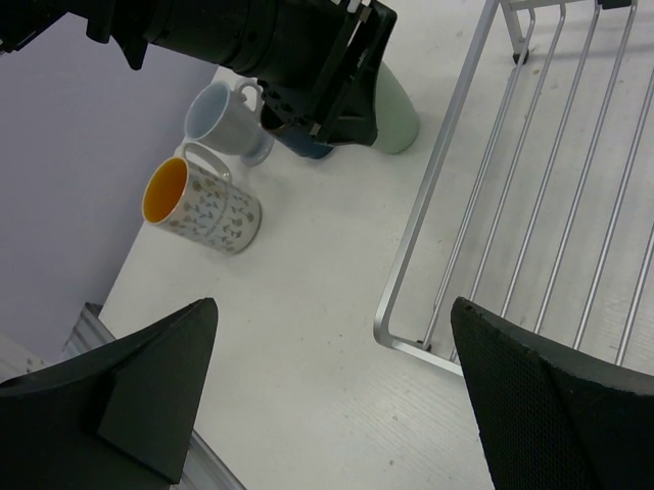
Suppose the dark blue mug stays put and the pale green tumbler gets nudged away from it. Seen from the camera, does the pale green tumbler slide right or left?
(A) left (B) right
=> B
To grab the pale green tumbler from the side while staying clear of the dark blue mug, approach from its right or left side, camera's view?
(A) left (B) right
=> B
